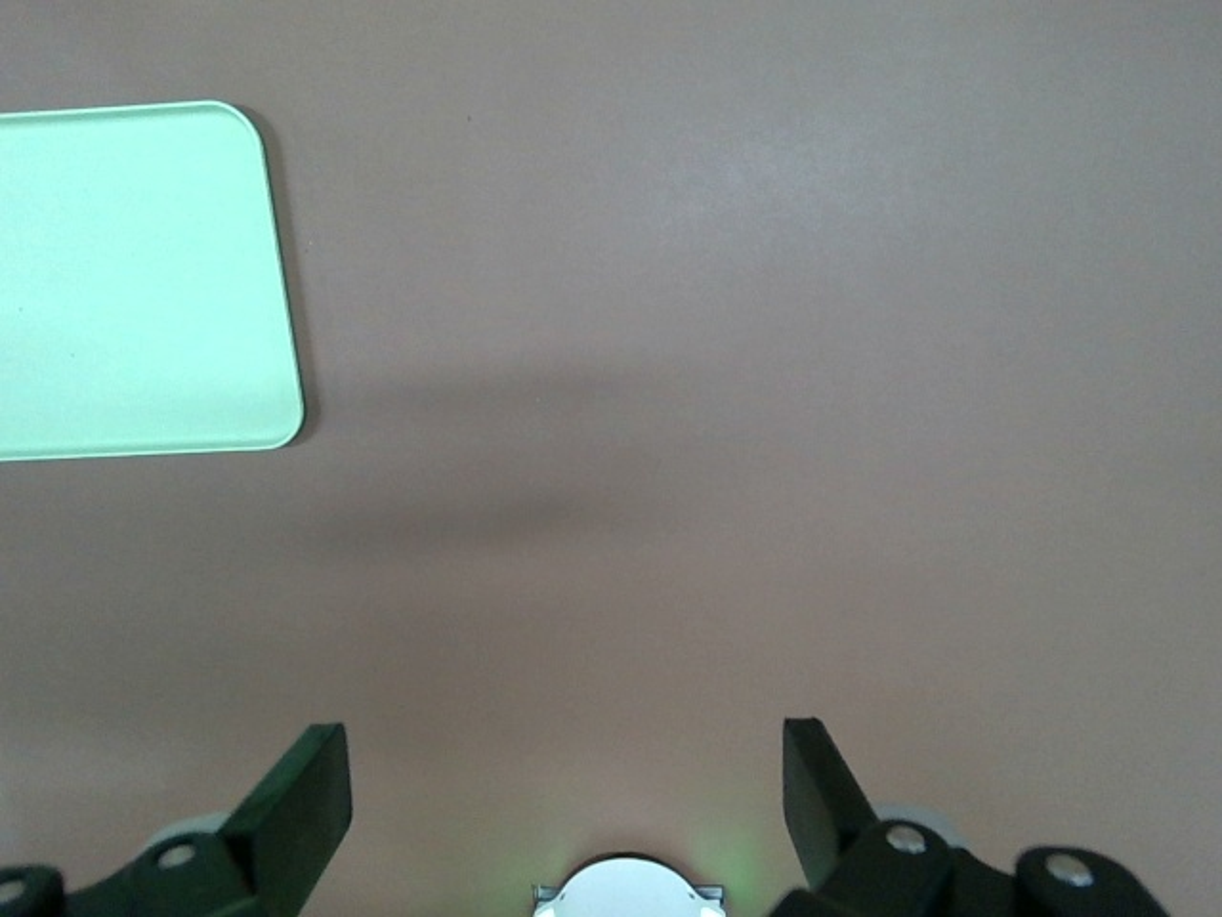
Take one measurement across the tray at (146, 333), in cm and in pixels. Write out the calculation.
Physical size: about 27.0 cm
Edges: (138, 108), (152, 453)
Size in pixels = sqrt((152 - 138)^2 + (453 - 108)^2) = 345 px
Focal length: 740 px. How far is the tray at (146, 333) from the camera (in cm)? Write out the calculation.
Distance = focal length * physical size / size in pixels = 740 * 27.0 / 345 = 57.9 cm
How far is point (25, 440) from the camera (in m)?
0.623
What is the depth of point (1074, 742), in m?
0.646
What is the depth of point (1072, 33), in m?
0.509
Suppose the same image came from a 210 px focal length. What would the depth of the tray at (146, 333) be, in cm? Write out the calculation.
Distance = focal length * physical size / size in pixels = 210 * 27.0 / 345 = 16.4 cm
